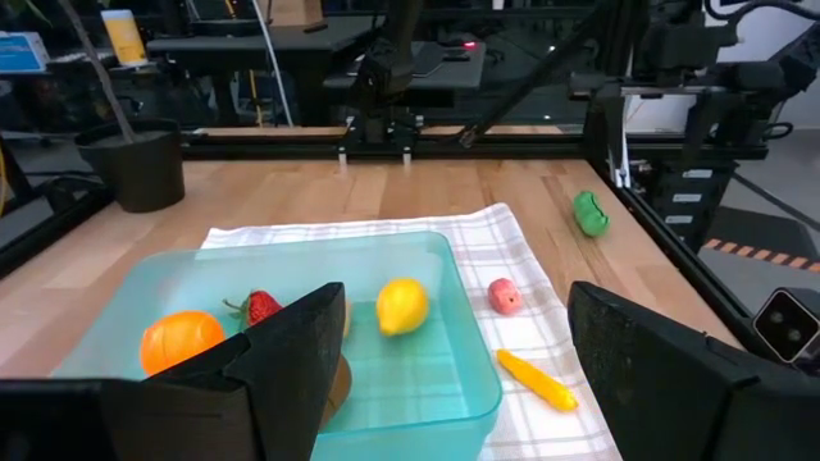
Were the photo reflected across its vertical midline, where would the orange at (181, 338) end up, left or right? right
Tracing a straight line with your finger from the orange at (181, 338) toward the lemon, do you move left or right? right
